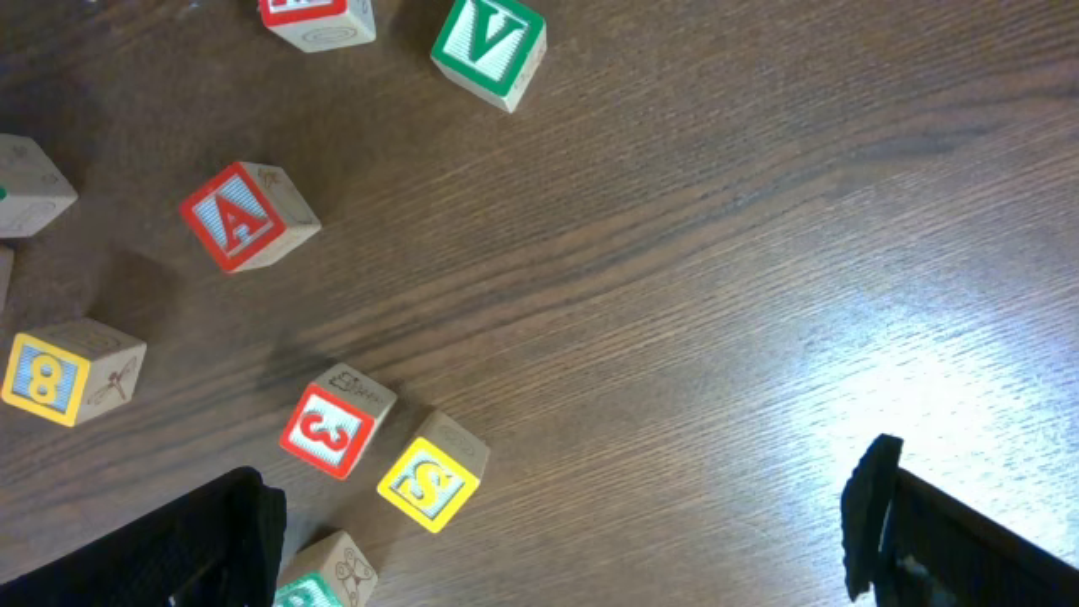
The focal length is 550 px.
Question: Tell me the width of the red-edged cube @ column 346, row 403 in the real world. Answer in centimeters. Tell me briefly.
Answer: 3.1 cm or so.

